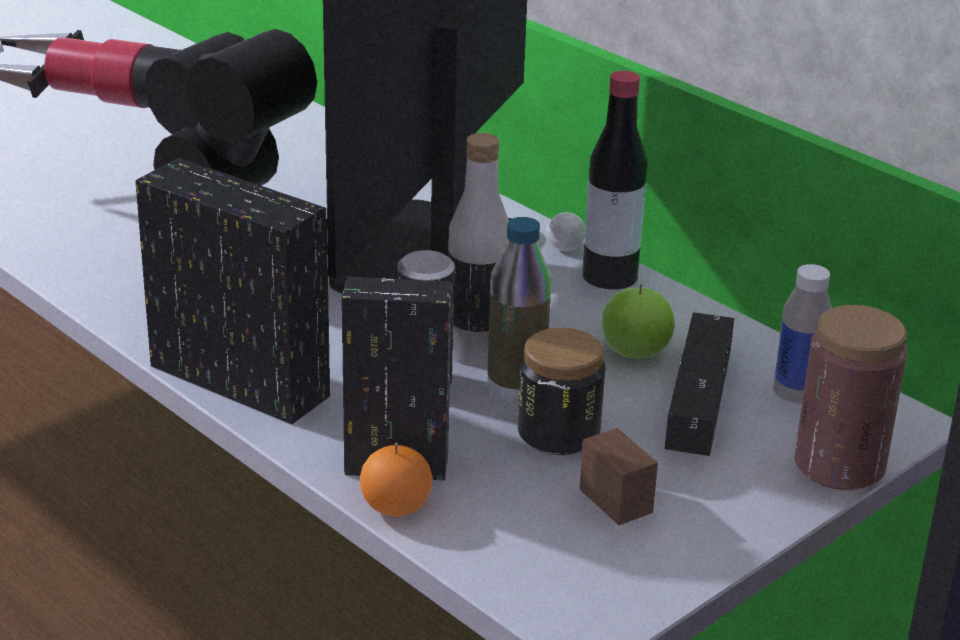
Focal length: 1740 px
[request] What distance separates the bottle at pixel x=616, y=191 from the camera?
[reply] Roughly 1.79 m
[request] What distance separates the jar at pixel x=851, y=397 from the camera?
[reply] Roughly 1.49 m
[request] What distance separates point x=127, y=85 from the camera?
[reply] Roughly 1.84 m
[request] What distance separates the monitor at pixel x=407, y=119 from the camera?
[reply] Roughly 1.72 m
